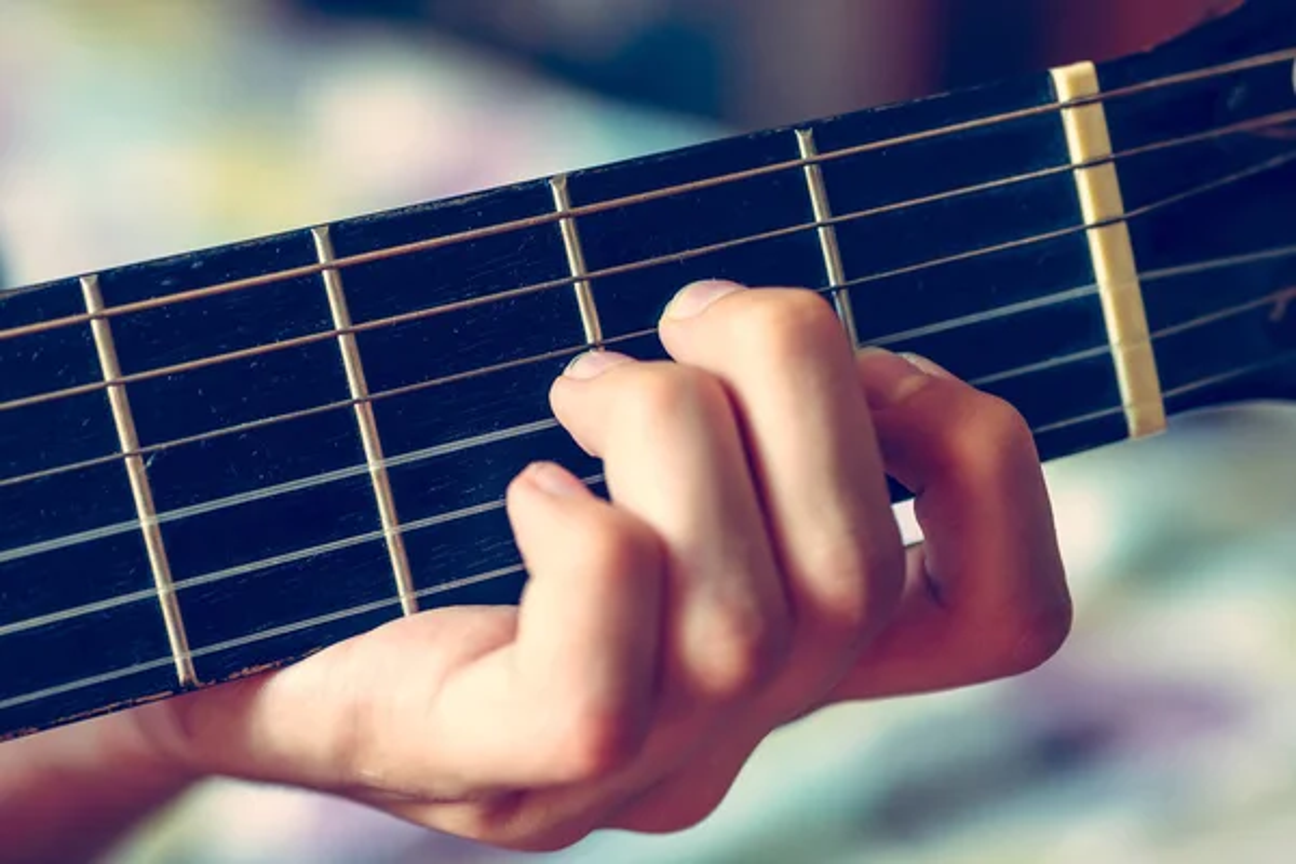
Give the true size of the fret wire at column 141, row 484 along its longest axis. [metres] Round it.
Answer: 0.05 m
